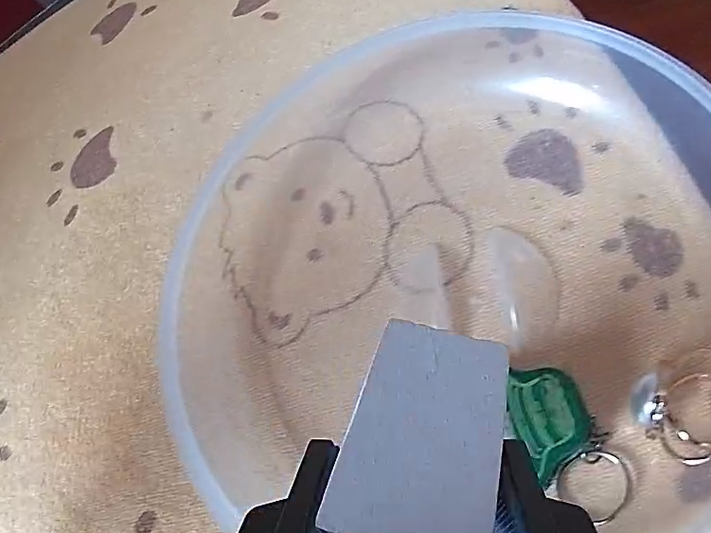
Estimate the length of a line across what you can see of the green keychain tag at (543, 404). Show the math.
Physical size ≈ 3.0 cm
Edge pixels: (525, 370), (571, 459)
Size in pixels = √((571 − 525)² + (459 − 370)²) = 100 px
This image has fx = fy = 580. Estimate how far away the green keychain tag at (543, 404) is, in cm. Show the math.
Distance = focal length × physical size ÷ size in pixels = 580 × 3.0 ÷ 100 = 17.4 cm
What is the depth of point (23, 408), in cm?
24.9
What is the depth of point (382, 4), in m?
0.279
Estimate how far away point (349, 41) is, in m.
0.274
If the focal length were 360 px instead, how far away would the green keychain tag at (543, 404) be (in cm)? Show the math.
Distance = focal length × physical size ÷ size in pixels = 360 × 3.0 ÷ 100 = 10.8 cm
